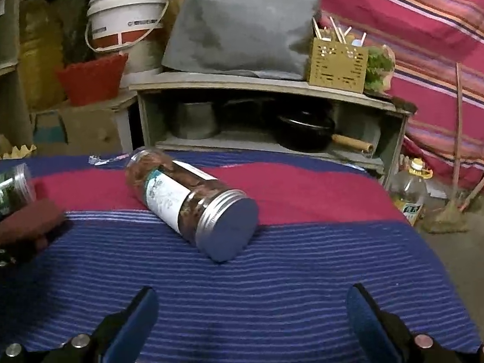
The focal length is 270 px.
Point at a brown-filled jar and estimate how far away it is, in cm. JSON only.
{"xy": [212, 215], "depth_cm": 18.6}
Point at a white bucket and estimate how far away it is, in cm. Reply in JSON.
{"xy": [124, 15], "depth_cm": 60.2}
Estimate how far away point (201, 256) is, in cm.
21.8
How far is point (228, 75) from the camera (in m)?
0.69
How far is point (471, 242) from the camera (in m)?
0.98
